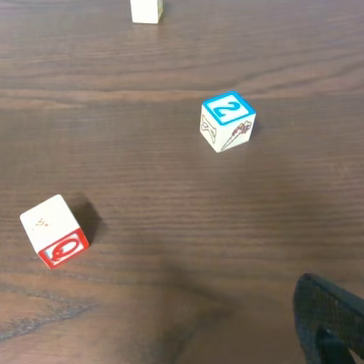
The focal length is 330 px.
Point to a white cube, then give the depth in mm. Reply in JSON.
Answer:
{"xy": [55, 232], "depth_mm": 194}

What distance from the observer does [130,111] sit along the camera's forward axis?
0.293 metres

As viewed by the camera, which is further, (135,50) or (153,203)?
(135,50)

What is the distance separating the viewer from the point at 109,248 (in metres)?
0.217

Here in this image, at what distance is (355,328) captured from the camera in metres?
0.073

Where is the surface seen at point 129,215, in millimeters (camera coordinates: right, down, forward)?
(-38, 24, 232)

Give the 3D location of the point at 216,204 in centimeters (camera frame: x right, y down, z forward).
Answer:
(2.3, 1.6, 23.9)

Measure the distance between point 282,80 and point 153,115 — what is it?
12.4 cm

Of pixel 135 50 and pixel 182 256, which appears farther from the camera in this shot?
pixel 135 50

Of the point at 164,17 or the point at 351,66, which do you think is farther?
the point at 164,17

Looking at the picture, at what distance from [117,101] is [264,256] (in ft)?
0.605

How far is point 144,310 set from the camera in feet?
0.642

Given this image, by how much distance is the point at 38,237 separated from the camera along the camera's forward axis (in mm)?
191

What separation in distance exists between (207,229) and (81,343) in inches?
4.18

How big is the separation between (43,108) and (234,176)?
187 millimetres

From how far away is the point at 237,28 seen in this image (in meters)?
0.368

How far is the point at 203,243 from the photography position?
0.727 feet

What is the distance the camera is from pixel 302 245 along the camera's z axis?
0.224 meters
